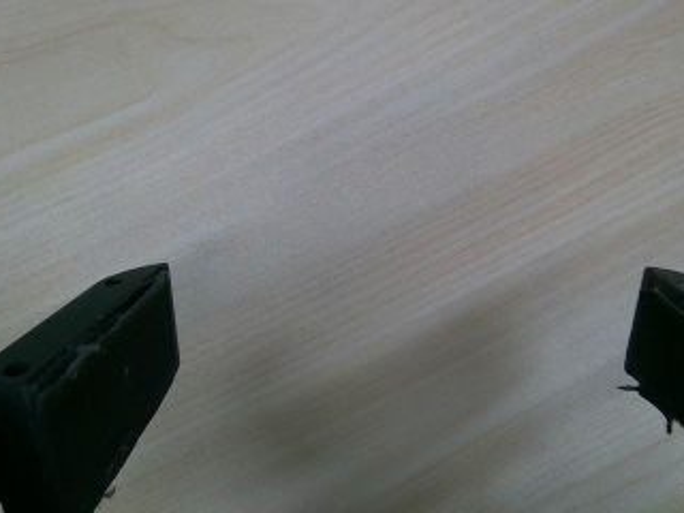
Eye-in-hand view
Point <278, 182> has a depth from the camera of 0.13 metres.
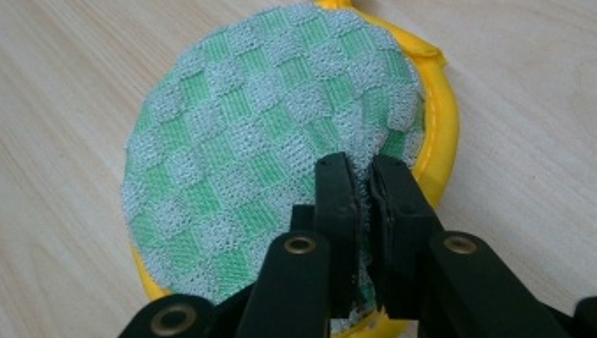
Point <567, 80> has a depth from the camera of 0.13 metres.
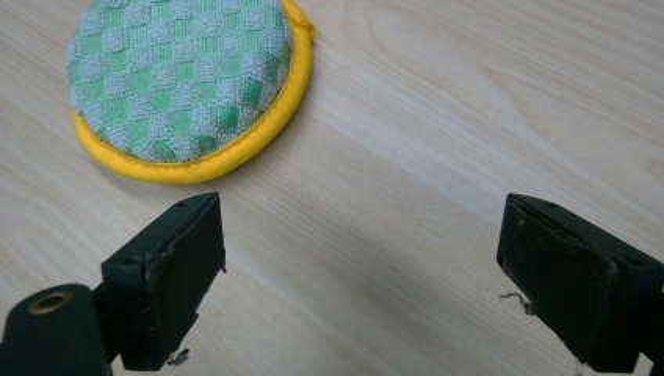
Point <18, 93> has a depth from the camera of 0.19 metres.
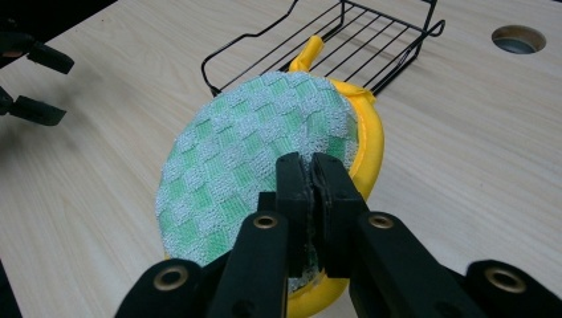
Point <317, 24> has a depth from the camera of 0.38 metres.
